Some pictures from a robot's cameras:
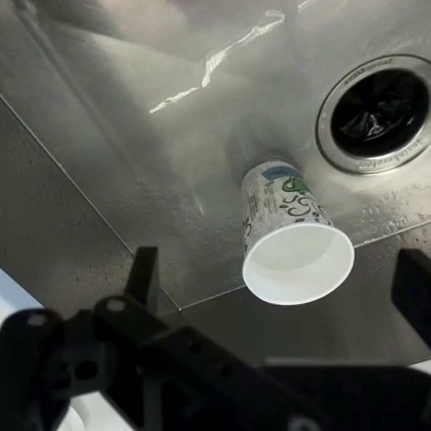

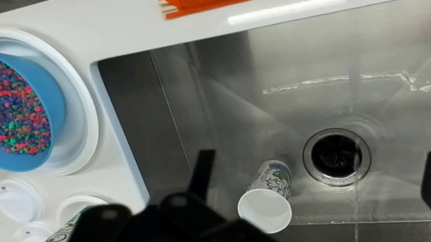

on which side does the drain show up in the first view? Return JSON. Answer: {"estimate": "right"}
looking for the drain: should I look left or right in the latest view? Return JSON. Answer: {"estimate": "right"}
